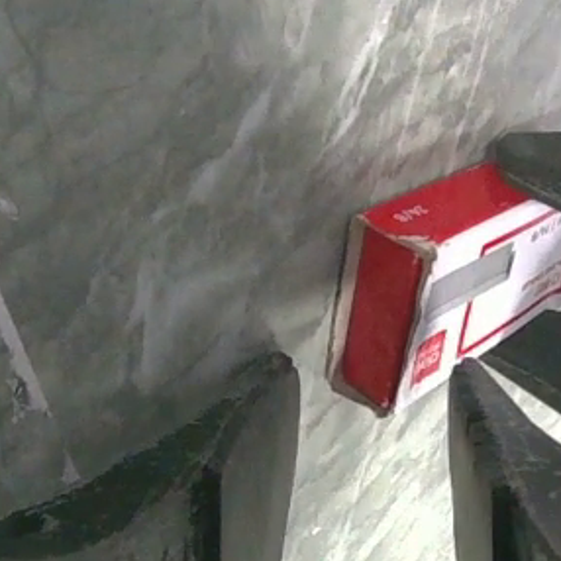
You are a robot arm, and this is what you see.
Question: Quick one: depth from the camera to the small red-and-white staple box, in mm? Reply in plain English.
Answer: 153 millimetres from the camera.

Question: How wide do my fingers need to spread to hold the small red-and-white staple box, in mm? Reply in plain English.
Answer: I'd say 50 millimetres.

